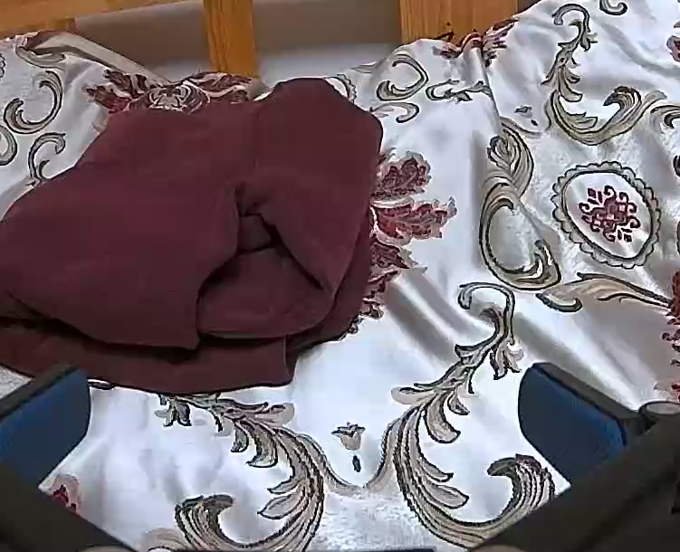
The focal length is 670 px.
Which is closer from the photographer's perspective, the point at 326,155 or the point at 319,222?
the point at 319,222

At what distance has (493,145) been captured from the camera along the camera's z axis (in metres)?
0.413

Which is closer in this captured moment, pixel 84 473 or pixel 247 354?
pixel 84 473

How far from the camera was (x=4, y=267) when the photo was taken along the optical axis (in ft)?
1.009

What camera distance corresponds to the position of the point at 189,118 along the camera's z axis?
0.472 m

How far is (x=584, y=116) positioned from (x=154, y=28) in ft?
1.380

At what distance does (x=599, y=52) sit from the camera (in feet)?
1.477

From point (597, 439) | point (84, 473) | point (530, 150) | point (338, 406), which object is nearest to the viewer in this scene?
point (597, 439)

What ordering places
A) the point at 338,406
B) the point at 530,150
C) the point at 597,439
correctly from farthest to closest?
the point at 530,150 > the point at 338,406 > the point at 597,439

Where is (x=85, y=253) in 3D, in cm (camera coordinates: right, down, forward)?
(-12.4, -0.9, 31.1)

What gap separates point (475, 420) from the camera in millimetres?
281

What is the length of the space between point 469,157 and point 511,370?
0.160 metres

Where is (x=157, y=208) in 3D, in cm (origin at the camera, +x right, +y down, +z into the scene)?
(-9.6, -3.5, 34.2)

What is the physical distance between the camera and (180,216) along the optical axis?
0.338m

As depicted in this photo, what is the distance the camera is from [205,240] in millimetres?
315

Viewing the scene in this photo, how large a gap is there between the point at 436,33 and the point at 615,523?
1.960 feet

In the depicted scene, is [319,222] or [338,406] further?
[319,222]

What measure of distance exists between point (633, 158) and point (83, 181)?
0.338 meters

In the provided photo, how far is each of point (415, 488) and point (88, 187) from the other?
251 millimetres

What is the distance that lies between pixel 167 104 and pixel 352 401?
0.381 meters

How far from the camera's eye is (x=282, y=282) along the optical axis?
321 millimetres

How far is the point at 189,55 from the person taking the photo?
0.628m

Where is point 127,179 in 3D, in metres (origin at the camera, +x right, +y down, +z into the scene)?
(-0.128, -0.057, 0.388)
